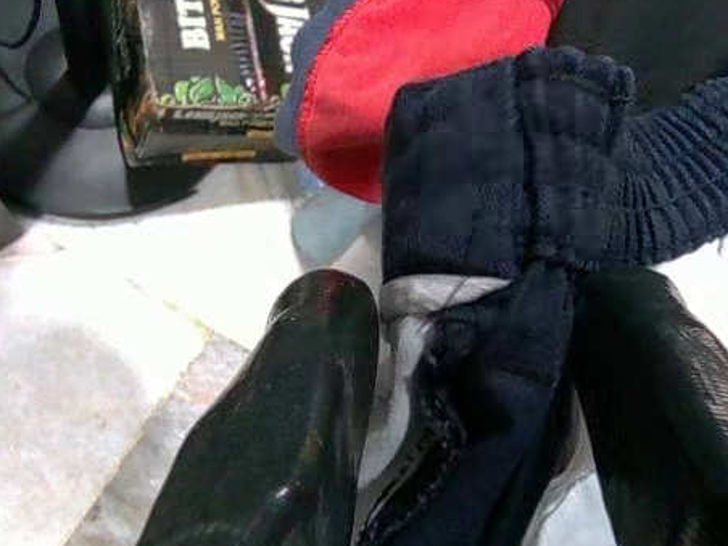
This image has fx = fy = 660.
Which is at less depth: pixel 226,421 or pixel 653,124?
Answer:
Pixel 226,421.
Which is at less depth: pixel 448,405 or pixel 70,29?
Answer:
Pixel 448,405.
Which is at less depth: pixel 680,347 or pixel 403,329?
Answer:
Pixel 680,347.
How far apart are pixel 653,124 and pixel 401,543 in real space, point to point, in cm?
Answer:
Approx. 9.1 cm.
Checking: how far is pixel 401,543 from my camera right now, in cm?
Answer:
Approx. 8.9 cm.
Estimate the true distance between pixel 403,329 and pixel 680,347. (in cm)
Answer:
Approx. 3.8 cm.
